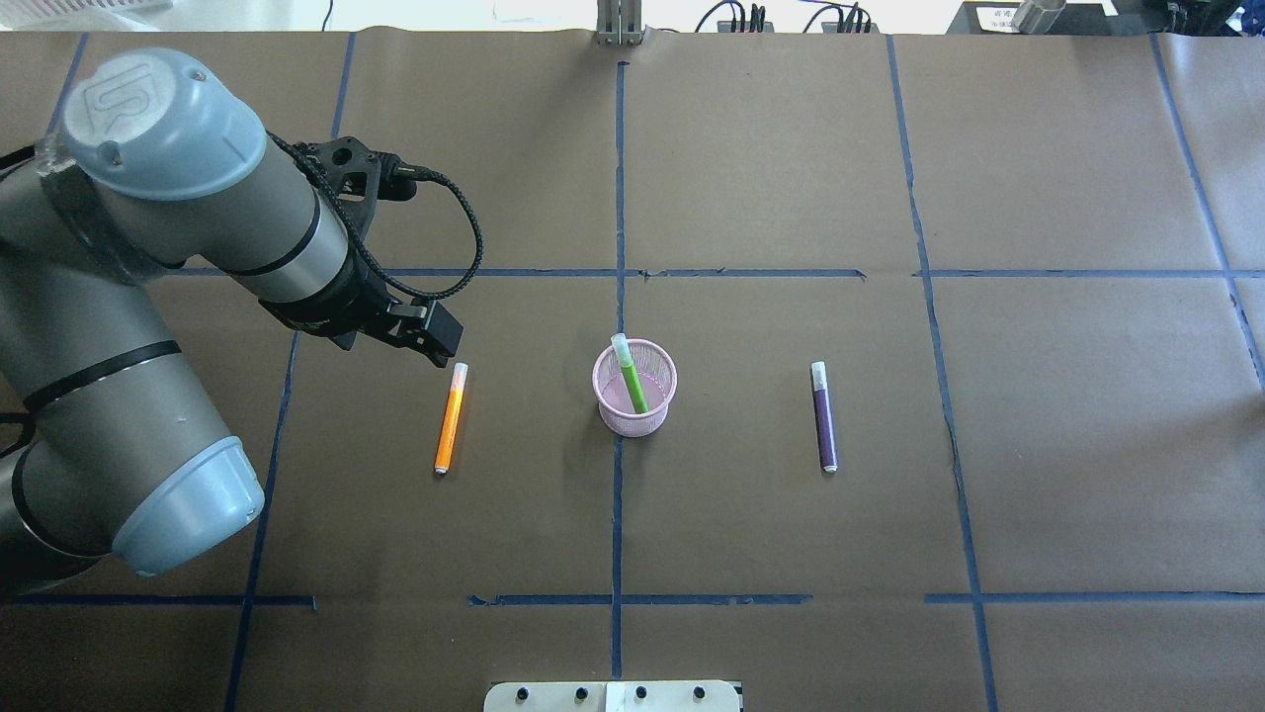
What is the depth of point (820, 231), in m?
0.93
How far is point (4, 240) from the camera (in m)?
0.33
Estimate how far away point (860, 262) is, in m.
0.91
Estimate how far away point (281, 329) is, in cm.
86.1
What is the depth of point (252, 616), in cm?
74.3
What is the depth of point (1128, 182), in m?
0.95
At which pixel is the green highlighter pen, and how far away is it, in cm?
(620, 344), 75.2 cm
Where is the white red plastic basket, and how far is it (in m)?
(14, 14), 1.141 m
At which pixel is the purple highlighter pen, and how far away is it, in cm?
(825, 423), 81.8 cm
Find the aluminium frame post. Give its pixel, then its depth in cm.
(619, 22), 99.2 cm
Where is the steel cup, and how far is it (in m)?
(1033, 17), 1.072 m
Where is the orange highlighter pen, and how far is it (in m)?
(459, 377), 0.841 m
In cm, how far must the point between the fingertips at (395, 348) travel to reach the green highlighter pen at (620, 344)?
23.7
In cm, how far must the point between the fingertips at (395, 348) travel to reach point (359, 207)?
17.7
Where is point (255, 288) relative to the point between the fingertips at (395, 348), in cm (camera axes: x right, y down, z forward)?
-2.1, -3.6, -19.2
